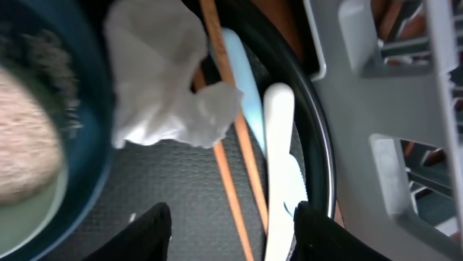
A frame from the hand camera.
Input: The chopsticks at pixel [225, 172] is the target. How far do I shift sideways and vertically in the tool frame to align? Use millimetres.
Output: Go 5 millimetres left and 30 millimetres down.
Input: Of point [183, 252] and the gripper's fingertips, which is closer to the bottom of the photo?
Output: Point [183, 252] is nearer the bottom of the photo than the gripper's fingertips.
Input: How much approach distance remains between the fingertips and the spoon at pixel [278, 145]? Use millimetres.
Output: 74 millimetres along the approach axis.
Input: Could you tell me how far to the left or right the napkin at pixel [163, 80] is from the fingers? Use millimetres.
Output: I'd say 37 millimetres left.
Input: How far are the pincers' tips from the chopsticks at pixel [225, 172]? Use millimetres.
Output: Looks like 77 millimetres.
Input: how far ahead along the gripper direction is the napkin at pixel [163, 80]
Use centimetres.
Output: It's 5 centimetres.
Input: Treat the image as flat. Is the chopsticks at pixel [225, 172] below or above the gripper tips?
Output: In the image, the chopsticks at pixel [225, 172] is above the gripper tips.
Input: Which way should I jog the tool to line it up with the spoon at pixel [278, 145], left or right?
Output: Confirmed: right.
